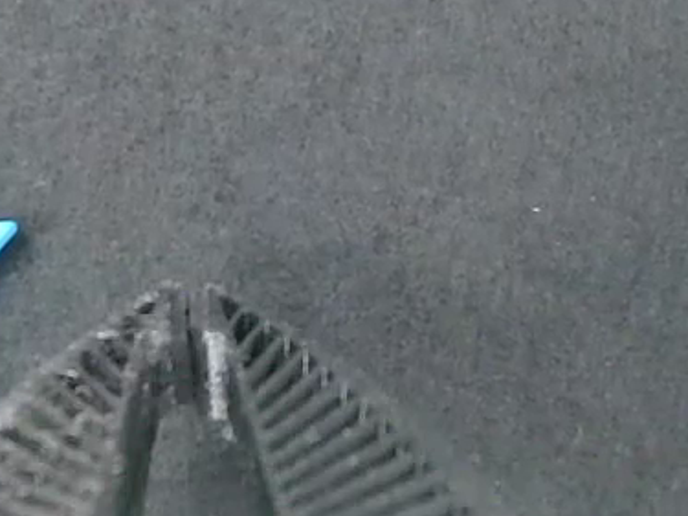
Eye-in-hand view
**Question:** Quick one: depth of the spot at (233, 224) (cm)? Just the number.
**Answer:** 14.5

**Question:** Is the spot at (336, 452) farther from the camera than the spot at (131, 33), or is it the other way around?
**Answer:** spot at (131, 33)

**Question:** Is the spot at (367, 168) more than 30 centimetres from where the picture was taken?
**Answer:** no

